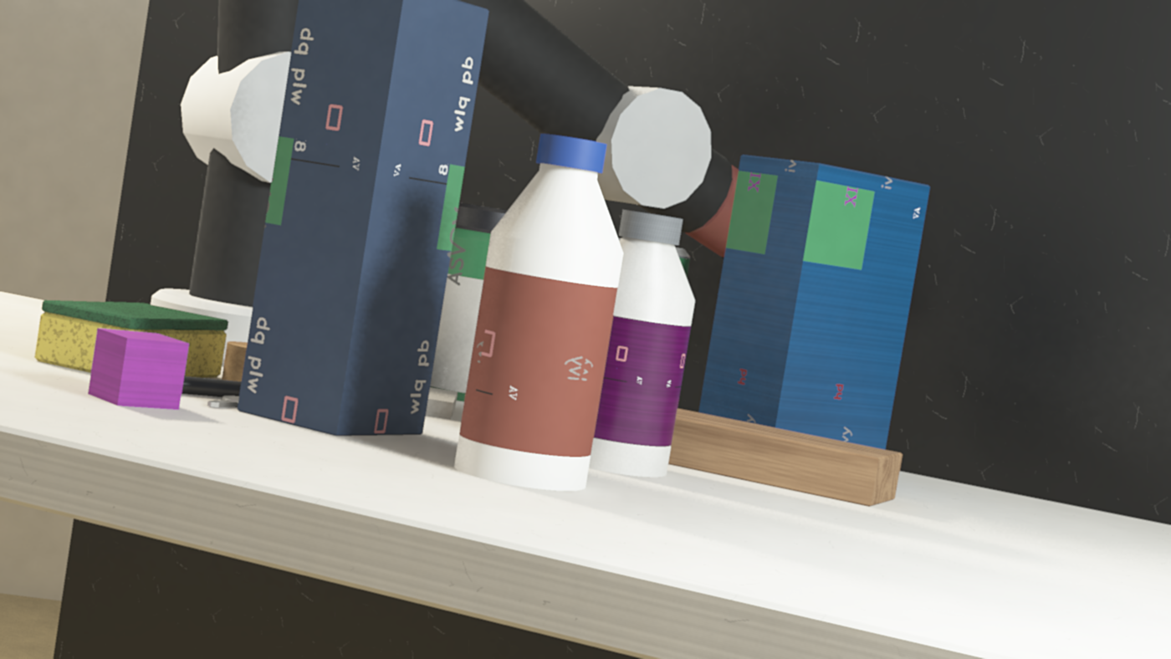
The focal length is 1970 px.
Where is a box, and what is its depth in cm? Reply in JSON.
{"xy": [362, 214], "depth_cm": 92.2}
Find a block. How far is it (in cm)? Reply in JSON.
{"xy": [784, 459], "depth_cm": 99.9}
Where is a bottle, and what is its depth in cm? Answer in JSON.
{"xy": [644, 350], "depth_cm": 95.2}
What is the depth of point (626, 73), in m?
1.600
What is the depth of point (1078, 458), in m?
1.469
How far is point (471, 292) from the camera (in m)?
1.160
